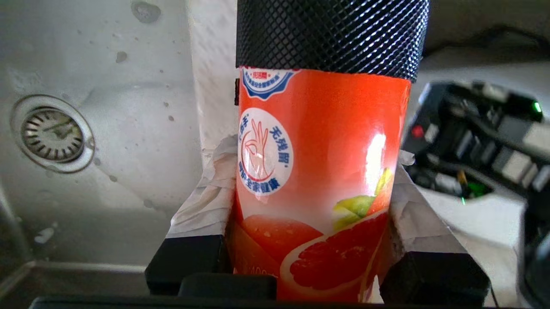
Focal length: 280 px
Can you tell how far pixel (x=137, y=260) is from the camera? A rough figure will do.
=> That's 18 inches.
Give the depth of pixel (x=149, y=243) relative to the camera. A rough figure will do.
=> 18 inches.
Could you work out the distance between pixel (x=526, y=57) and pixel (x=137, y=260)? A rough figure will do.
=> It comes to 37 inches.
Find the distance between pixel (x=67, y=100) and the camera. A rough figure will do.
=> I'd say 15 inches.
Work out how far pixel (x=526, y=57) is from the camera's viewpoint. A rough figure will do.
=> Approximately 26 inches.
